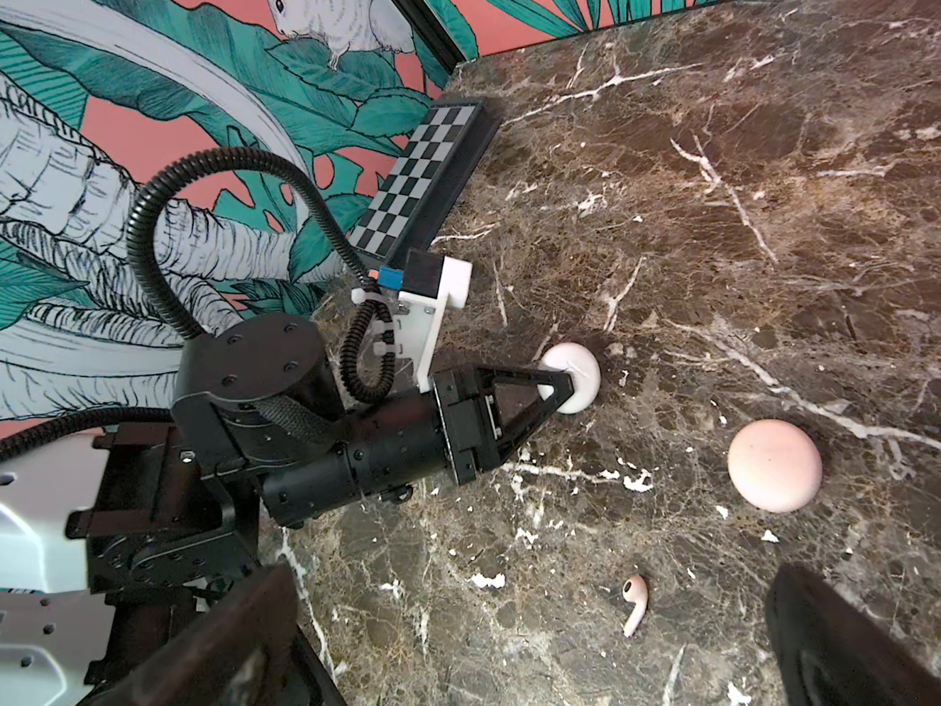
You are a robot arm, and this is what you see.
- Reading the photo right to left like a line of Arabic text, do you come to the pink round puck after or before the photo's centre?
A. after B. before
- B
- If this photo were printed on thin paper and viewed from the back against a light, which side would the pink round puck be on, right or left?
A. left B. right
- A
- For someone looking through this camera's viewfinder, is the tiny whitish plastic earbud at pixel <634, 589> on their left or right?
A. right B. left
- A
